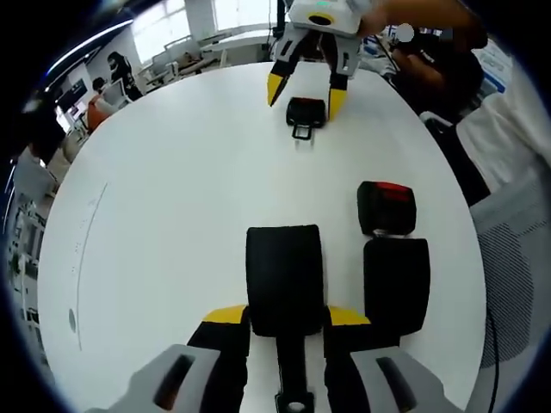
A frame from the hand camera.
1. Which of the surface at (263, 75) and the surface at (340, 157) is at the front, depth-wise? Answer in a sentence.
The surface at (340, 157) is closer to the camera.
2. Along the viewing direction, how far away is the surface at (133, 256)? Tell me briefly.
Roughly 14.8 centimetres from the viewpoint.
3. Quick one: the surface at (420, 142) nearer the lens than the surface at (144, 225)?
no
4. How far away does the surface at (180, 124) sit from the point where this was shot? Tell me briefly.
Estimated at 25.0 centimetres.
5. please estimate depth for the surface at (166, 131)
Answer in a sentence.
The depth is 24.6 centimetres.
